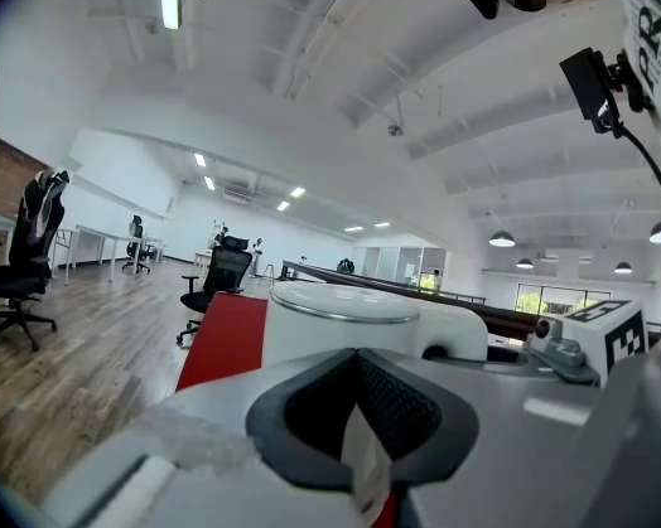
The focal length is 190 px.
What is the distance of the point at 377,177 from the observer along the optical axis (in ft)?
9.84

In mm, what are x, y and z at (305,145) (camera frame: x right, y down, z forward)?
(-375, -1671, 2407)

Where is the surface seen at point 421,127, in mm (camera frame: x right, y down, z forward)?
(1443, -2202, 2422)

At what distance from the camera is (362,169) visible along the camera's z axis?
2.85m

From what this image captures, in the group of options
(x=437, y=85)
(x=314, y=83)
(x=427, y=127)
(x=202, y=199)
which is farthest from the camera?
(x=202, y=199)

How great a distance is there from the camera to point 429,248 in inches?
186.15

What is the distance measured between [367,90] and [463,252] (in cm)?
436.7

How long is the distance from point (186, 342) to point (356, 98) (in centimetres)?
361.8

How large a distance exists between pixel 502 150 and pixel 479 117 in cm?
84.7

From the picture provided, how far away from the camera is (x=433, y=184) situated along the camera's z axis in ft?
11.78

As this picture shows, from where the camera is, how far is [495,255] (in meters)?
4.67

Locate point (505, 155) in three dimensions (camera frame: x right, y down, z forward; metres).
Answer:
(3.000, -1.867, 2.205)

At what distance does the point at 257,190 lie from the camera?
16.020 ft

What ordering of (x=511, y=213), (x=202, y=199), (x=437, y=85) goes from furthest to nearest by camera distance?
(x=202, y=199)
(x=511, y=213)
(x=437, y=85)

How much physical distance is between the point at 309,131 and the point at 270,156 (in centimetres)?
72.0

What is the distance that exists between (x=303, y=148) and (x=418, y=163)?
2.39 m

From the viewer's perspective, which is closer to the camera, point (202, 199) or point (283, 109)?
point (283, 109)

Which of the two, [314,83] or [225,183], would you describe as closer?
[314,83]

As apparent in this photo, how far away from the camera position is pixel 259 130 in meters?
2.11

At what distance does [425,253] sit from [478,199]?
1.95 metres

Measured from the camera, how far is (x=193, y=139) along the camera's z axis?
1.80 m

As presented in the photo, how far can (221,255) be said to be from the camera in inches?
76.57

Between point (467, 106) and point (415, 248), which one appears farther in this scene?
point (415, 248)
